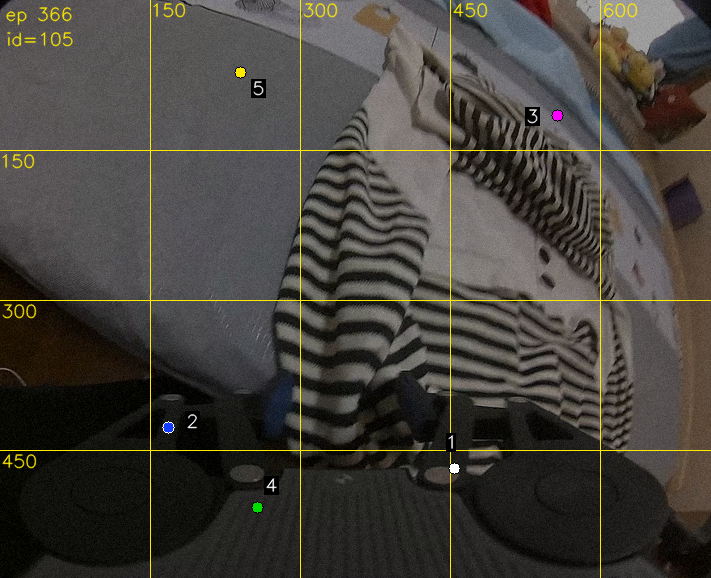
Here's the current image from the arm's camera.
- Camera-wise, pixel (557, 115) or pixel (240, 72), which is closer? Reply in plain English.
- Of the two, pixel (557, 115) and pixel (240, 72), the one nearest the camera is pixel (240, 72).
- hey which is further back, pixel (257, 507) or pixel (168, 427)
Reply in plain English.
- Comparing how far pixel (257, 507) and pixel (168, 427) are from the camera, the farther is pixel (168, 427).
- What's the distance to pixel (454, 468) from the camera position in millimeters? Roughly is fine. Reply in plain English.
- The z-distance from the camera to pixel (454, 468) is 61 millimetres.
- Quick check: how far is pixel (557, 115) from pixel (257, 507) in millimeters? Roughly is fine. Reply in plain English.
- The vector from pixel (557, 115) to pixel (257, 507) has a length of 841 millimetres.
